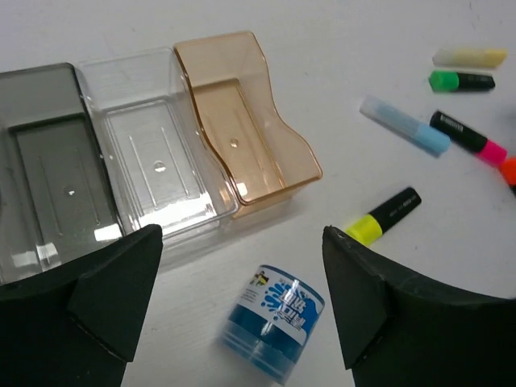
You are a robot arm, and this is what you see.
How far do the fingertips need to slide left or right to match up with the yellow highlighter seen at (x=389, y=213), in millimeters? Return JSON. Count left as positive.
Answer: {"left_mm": -152}
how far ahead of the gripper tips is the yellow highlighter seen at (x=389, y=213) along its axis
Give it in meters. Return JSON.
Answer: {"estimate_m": 0.120}
